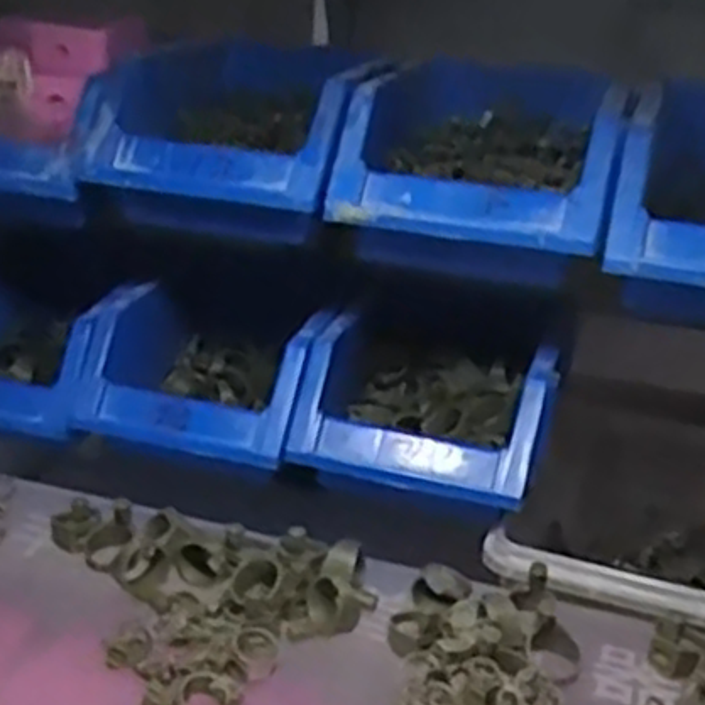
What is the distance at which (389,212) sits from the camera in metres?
0.488

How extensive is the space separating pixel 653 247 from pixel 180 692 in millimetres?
272

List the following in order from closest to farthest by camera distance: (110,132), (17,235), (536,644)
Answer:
(536,644)
(110,132)
(17,235)

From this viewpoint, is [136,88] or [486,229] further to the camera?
[136,88]

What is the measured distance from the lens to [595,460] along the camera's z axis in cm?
67.6

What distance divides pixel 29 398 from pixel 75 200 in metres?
0.130

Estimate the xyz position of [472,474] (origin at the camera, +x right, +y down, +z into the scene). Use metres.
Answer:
(0.059, 0.060, 0.525)

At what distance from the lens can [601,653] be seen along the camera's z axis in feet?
1.557

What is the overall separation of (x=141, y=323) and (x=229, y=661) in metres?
0.236

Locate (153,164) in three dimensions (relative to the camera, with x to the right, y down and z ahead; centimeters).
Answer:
(-9.6, -9.1, 51.5)

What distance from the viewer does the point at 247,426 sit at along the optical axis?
0.557 metres

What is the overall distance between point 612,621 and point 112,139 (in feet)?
1.085

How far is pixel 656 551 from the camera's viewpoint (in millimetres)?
652

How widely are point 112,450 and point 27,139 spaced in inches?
12.60

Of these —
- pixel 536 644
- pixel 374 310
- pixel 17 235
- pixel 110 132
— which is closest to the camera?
pixel 536 644

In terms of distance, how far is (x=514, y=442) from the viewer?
0.527 meters

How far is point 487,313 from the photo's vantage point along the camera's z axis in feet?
2.016

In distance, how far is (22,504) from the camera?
0.549 m

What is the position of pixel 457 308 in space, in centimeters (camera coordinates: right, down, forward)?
(5.9, -2.5, 61.1)

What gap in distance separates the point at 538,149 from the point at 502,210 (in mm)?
71

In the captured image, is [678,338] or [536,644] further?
[678,338]

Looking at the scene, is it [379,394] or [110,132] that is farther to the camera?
[379,394]

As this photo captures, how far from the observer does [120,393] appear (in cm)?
57.3
